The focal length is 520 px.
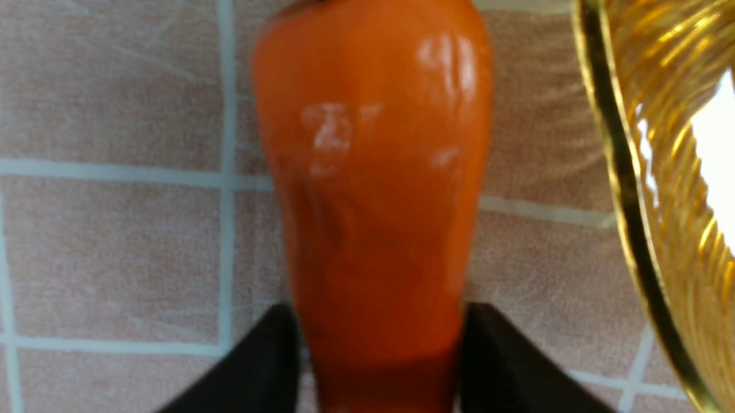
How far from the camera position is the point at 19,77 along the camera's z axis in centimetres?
10.4

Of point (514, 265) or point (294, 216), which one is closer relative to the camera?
point (294, 216)

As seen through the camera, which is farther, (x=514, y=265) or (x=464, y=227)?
(x=514, y=265)

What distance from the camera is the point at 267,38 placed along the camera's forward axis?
0.083 metres

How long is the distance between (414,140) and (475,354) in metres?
0.046

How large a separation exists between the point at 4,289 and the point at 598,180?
0.432ft

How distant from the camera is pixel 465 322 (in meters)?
0.109

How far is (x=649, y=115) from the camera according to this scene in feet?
0.353

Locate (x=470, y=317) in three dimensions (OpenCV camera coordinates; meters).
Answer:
(0.021, 0.022, 0.108)

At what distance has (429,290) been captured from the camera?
9.3 centimetres

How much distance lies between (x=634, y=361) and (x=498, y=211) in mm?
52

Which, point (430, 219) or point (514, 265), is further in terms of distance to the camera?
point (514, 265)

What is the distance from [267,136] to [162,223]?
41 mm

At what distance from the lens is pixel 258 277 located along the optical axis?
0.116 metres

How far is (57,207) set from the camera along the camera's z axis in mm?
110

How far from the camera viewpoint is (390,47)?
0.078 metres

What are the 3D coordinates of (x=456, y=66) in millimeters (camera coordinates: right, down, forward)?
(14, -23, 81)

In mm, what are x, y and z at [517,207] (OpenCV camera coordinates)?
(33, -1, 114)

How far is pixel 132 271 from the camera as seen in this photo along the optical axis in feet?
0.374
